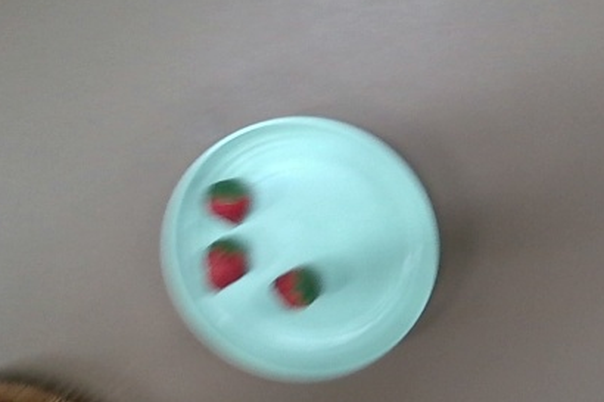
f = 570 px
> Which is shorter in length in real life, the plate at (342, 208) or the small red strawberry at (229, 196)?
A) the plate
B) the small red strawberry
B
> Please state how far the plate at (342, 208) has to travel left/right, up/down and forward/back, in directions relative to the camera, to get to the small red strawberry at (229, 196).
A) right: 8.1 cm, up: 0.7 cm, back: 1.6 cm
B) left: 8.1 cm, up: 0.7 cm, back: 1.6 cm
B
